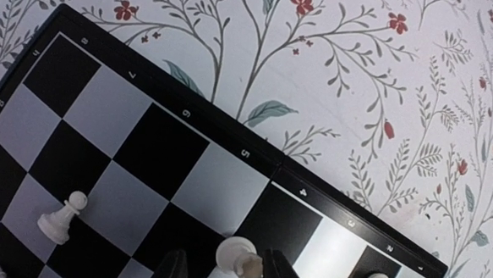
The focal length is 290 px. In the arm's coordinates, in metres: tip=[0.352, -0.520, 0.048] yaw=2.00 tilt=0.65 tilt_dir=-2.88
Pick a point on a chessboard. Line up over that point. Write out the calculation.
Chessboard: pixel (83, 116)
Going straight down, the gripper lands at: (219, 248)
Offset right in the image ~ -0.062 m
Offset up in the image ~ 0.057 m
Image right, in the arm's axes = (cos(yaw), sin(yaw)) = (cos(2.00), sin(2.00)) = (-0.416, 0.909)
Image up, in the arm's axes = (-sin(yaw), cos(yaw)) = (-0.909, -0.416)
Move = offset right * image right + offset up * image up = -0.062 * (-0.416, 0.909) + 0.057 * (-0.909, -0.416) = (-0.026, -0.080) m
New position = tip + move = (0.352, -0.520) + (-0.026, -0.080) = (0.326, -0.600) m
Distance to move = sqrt((-0.026)**2 + (-0.080)**2) = 0.084 m
Lined up before moving (within 0.02 m)? 0.084 >= 0.02, so no
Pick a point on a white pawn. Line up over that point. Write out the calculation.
White pawn: pixel (54, 224)
Going straight down, the gripper lands at: (219, 248)
Offset right in the image ~ -0.069 m
Offset up in the image ~ 0.008 m
Image right, in the arm's axes = (cos(yaw), sin(yaw)) = (cos(2.00), sin(2.00)) = (-0.416, 0.909)
Image up, in the arm's axes = (-sin(yaw), cos(yaw)) = (-0.909, -0.416)
Move = offset right * image right + offset up * image up = -0.069 * (-0.416, 0.909) + 0.008 * (-0.909, -0.416) = (0.021, -0.066) m
New position = tip + move = (0.352, -0.520) + (0.021, -0.066) = (0.373, -0.586) m
Distance to move = sqrt(0.021**2 + (-0.066)**2) = 0.069 m
Lined up before moving (within 0.02 m)? 0.069 >= 0.02, so no
